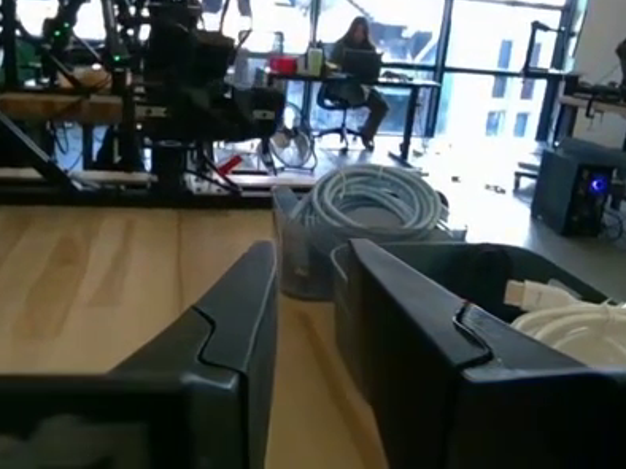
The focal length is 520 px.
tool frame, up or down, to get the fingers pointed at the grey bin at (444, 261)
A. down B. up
A
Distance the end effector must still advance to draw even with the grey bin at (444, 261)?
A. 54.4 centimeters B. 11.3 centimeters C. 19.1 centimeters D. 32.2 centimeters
D
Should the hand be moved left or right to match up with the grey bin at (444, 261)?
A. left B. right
B
